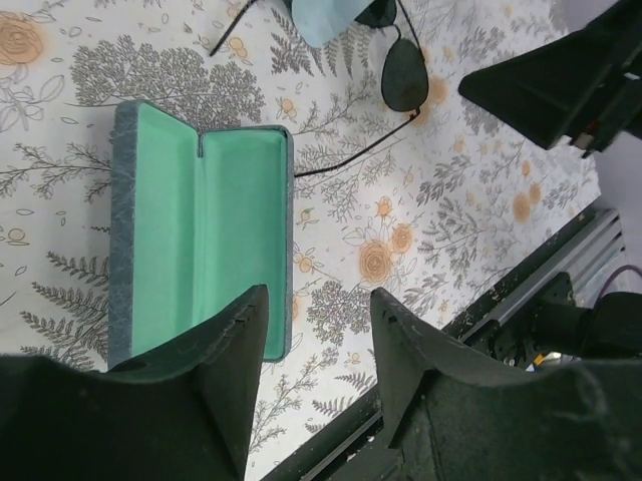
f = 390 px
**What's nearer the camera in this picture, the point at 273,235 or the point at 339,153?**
the point at 273,235

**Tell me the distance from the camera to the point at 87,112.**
roughly 24.9 cm

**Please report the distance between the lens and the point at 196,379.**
roughly 6.7 cm

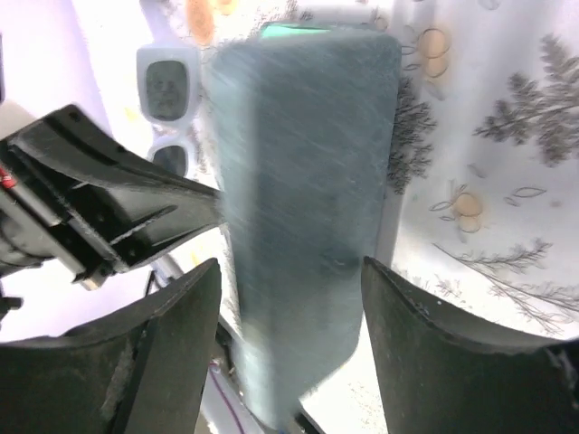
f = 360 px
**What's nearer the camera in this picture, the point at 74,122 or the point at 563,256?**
the point at 563,256

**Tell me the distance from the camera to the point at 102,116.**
roughly 62.3 cm

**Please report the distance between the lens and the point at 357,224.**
roughly 13.0 cm

